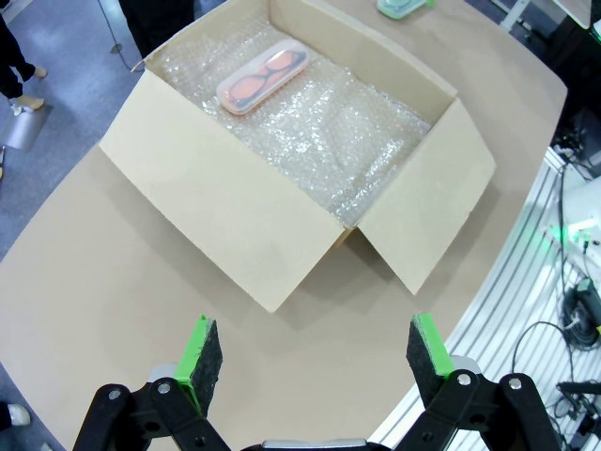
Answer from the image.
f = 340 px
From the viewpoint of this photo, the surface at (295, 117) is 19 inches away.
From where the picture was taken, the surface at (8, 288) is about 16 inches away.
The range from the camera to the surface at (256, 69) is 19 inches.
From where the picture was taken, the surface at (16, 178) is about 53 inches away.
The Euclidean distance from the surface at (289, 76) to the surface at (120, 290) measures 16 inches.
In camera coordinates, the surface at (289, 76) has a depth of 19 inches.
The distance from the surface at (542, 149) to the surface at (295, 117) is 19 inches.
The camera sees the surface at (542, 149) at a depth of 21 inches.
